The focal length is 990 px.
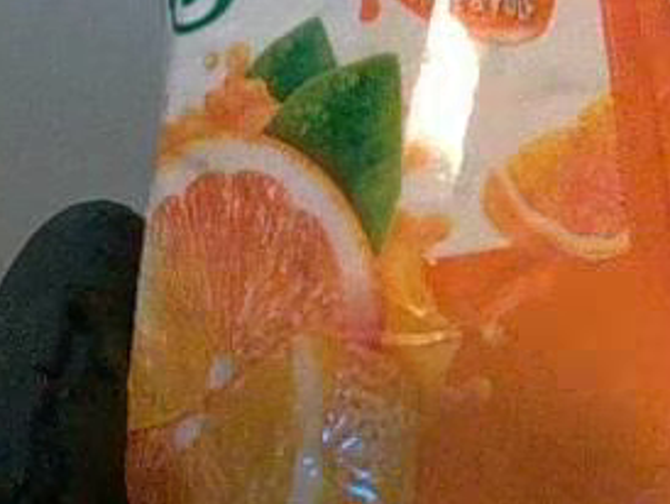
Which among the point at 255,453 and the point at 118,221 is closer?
the point at 255,453

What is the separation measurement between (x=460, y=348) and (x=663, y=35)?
2.8cm

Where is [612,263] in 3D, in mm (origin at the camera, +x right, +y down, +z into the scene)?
(18, 1, 68)

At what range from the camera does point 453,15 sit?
70 millimetres

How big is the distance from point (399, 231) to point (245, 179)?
1.2 cm

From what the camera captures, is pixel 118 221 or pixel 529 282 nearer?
pixel 529 282

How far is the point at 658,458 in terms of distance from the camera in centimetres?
6.6

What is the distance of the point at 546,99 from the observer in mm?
69

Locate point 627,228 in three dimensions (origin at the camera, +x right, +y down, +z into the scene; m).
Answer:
(0.020, -0.002, 0.068)

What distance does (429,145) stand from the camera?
0.07m

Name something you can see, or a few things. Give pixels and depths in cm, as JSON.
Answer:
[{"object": "orange Tropicana label", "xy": [436, 221], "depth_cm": 6.8}]

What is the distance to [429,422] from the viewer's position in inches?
2.59

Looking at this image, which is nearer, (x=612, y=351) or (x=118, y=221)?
(x=612, y=351)

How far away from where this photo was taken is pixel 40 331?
7.5 cm

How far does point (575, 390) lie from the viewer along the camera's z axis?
66 millimetres

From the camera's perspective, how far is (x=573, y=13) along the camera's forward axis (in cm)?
7.1
